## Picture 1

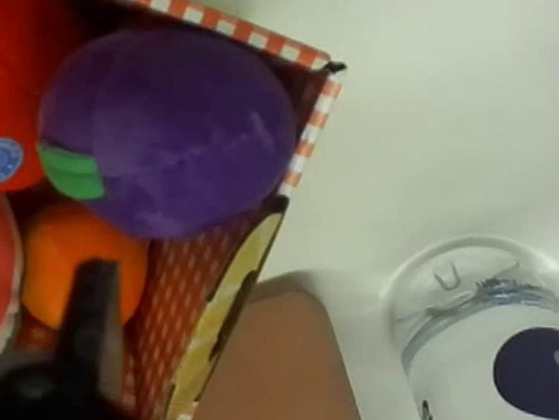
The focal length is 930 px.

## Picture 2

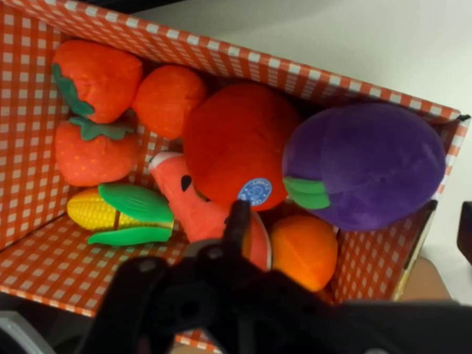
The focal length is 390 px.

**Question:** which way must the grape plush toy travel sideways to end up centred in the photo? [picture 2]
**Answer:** left

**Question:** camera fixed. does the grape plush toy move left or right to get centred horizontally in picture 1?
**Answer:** right

